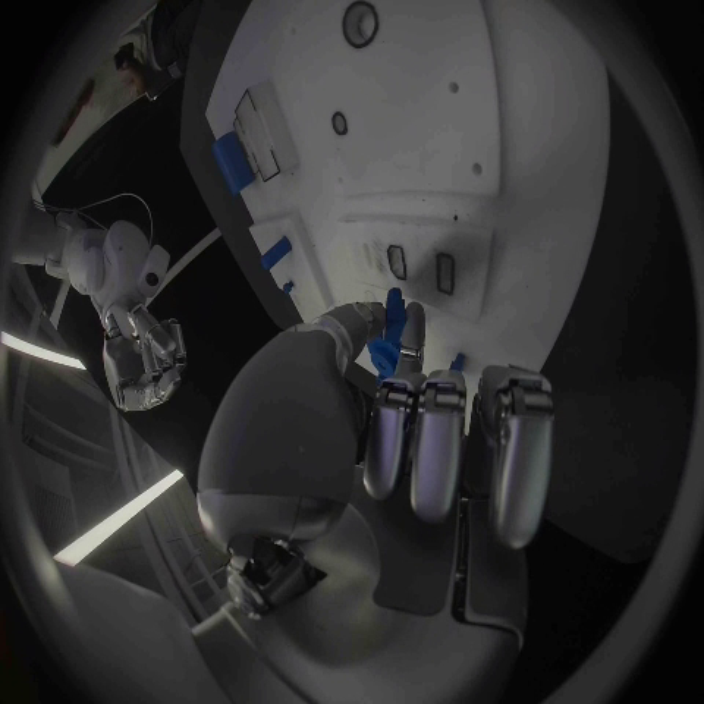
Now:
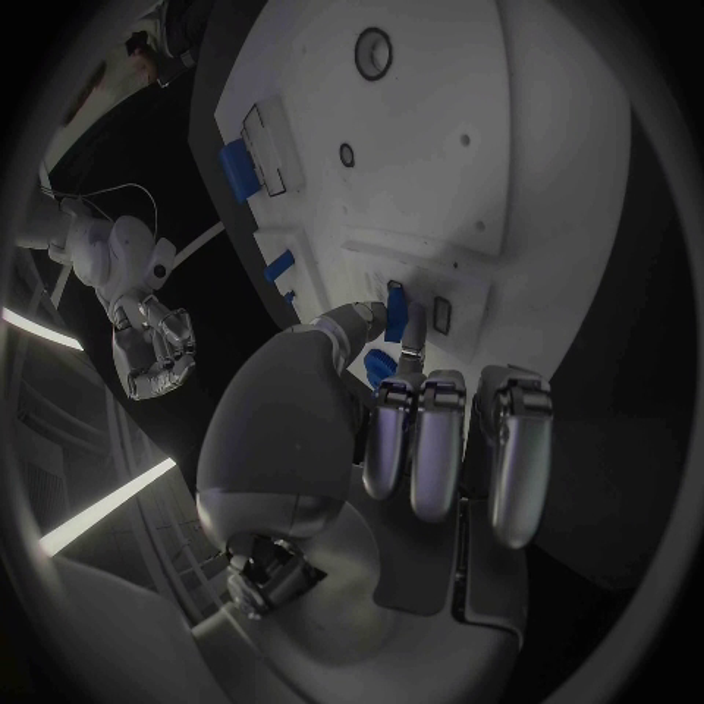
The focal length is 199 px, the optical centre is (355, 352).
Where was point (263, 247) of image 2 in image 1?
[258, 238]
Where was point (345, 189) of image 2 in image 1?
[339, 159]
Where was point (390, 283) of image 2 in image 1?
[390, 249]
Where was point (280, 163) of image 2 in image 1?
[274, 144]
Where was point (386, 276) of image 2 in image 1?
[385, 242]
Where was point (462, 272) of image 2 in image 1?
[463, 224]
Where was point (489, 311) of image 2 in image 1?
[493, 263]
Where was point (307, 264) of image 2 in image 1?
[305, 251]
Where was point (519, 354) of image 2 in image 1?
[528, 306]
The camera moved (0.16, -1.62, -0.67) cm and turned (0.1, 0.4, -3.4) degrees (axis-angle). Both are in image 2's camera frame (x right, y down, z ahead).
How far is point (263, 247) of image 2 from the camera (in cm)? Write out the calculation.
In image 1: (258, 238)
Lens distortion: too large to triangulate
Depth ≈ 27.4 cm
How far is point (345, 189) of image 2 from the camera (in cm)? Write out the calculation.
In image 1: (339, 159)
Lens distortion: too large to triangulate
Depth ≈ 11.3 cm
